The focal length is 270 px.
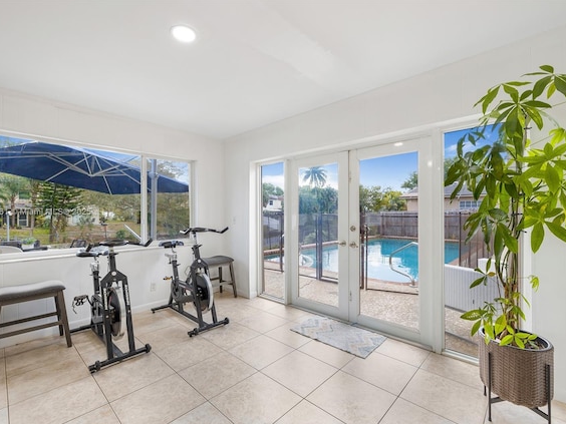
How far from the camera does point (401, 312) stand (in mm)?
2913

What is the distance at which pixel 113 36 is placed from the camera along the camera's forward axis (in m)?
1.95

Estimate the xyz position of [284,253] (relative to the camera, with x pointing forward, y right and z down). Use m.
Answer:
(4.00, 0.02, 0.60)

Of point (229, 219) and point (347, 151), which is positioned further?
point (229, 219)

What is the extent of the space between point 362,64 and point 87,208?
3.52 meters

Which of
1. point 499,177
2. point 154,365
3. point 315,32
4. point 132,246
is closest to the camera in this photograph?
point 499,177

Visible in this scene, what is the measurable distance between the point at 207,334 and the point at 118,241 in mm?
1356

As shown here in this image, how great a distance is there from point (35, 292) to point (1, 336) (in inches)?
16.4

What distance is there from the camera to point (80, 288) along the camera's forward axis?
3195 millimetres

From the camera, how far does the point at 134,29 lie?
1.88 m

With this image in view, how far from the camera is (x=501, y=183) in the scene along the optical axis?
1561 millimetres

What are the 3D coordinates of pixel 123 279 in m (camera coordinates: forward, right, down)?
(2.62, -1.52, 0.64)

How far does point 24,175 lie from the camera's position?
300 centimetres

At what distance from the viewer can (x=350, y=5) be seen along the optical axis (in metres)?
1.67

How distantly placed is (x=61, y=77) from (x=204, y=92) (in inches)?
49.1

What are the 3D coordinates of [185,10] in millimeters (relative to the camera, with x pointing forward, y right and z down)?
(1716, -612, -1262)

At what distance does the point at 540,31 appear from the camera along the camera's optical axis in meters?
1.92

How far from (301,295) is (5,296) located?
121 inches

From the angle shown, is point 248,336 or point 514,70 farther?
point 248,336

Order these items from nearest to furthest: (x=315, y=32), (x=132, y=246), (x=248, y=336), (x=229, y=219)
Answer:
1. (x=315, y=32)
2. (x=248, y=336)
3. (x=132, y=246)
4. (x=229, y=219)

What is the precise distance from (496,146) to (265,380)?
2284 millimetres

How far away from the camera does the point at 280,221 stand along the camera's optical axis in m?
4.10

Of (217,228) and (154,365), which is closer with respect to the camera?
(154,365)
